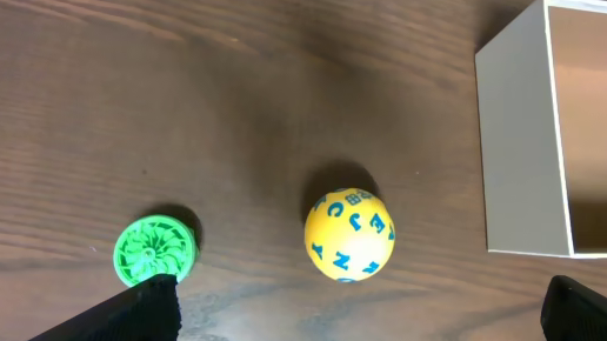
If this photo were mirrored left-to-right, would the yellow ball appear on the left or right of the green disc?
A) right
B) left
Answer:
B) left
Sweeping the yellow ball away from the green disc means moving it which way in the image, right or left?
A) right
B) left
Answer:
A) right
